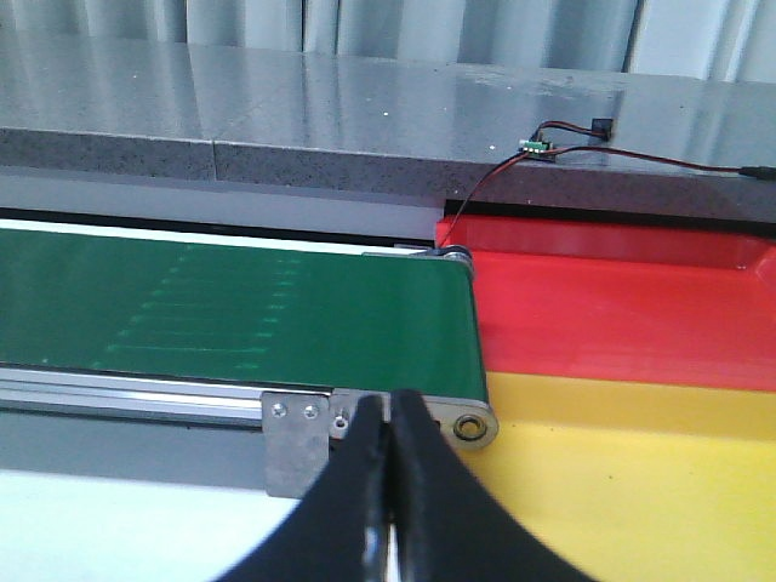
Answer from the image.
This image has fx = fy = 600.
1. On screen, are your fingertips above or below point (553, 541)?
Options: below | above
above
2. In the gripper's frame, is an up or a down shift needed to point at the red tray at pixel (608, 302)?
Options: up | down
down
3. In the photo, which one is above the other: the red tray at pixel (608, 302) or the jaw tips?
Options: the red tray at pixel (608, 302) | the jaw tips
the red tray at pixel (608, 302)
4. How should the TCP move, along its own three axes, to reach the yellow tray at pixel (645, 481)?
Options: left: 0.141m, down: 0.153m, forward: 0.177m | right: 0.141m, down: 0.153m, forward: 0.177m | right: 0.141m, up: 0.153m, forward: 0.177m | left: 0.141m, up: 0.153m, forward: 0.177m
right: 0.141m, down: 0.153m, forward: 0.177m
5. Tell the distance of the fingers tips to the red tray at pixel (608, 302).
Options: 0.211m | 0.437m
0.437m
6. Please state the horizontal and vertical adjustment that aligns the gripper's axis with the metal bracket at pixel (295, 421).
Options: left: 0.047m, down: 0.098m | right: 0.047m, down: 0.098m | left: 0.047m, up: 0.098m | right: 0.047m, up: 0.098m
left: 0.047m, down: 0.098m
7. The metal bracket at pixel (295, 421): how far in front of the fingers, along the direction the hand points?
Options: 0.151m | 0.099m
0.151m
